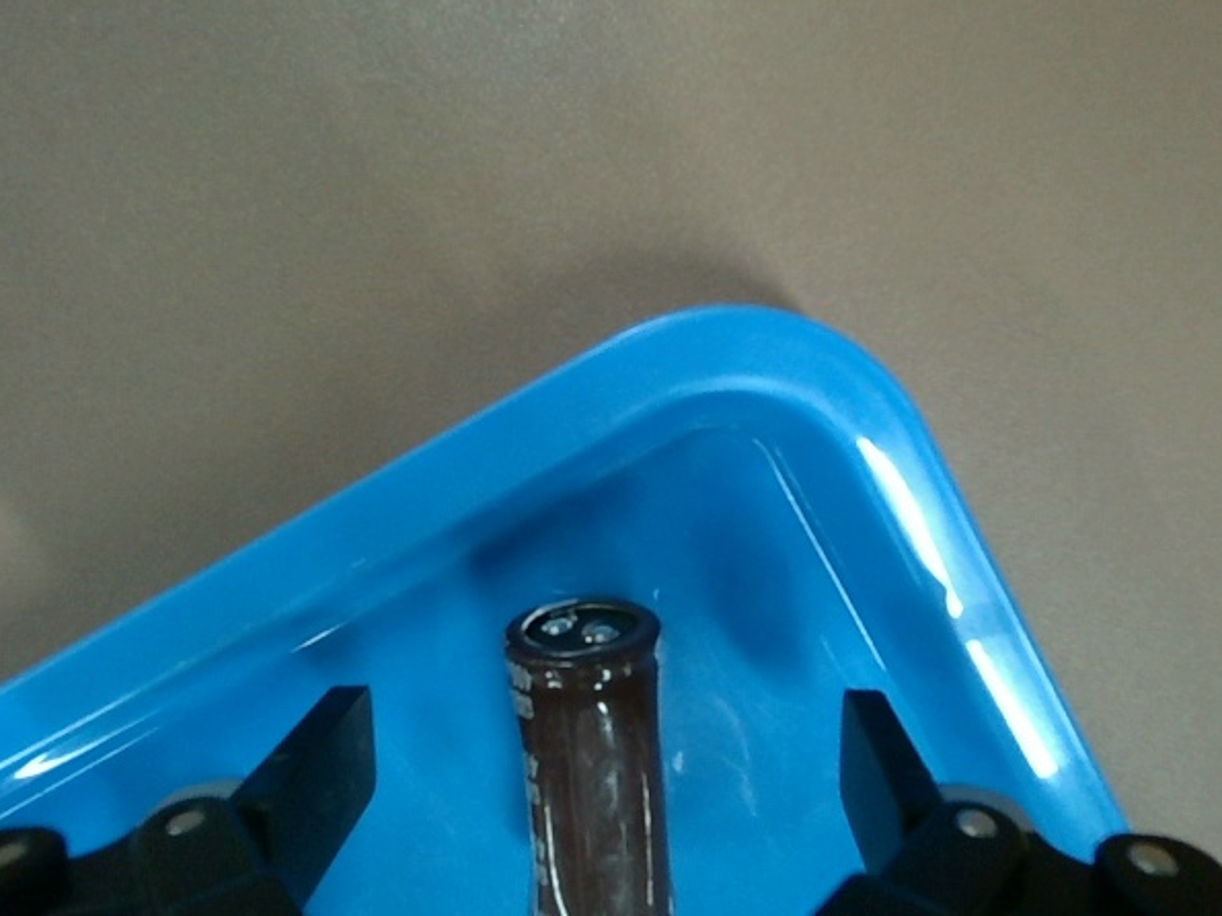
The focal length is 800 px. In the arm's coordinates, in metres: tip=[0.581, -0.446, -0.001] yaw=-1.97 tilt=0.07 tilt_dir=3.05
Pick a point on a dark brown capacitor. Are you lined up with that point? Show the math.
Dark brown capacitor: at (588, 773)
Where the gripper would land: (607, 732)
Error right in the picture ≈ -0.002 m
Error up in the picture ≈ 0.007 m (as if seen from straight overhead; perspective puts the point's pixel below the landing spot)
Picture right, in the arm's axes = (cos(yaw), sin(yaw)) = (cos(-1.97), sin(-1.97)) = (-0.389, -0.921)
Picture up, in the arm's axes = (-sin(yaw), cos(yaw)) = (0.921, -0.389)
Move = error right · picture right + error up · picture up = -0.002 · (-0.389, -0.921) + 0.007 · (0.921, -0.389) = (0.007, -0.001) m
New position = tip + move = (0.581, -0.446) + (0.007, -0.001) = (0.588, -0.447) m
Distance to move = √(0.007² + (-0.001)²) = 0.007 m
Lined up (within 0.02 m)? 0.007 < 0.02, so yes
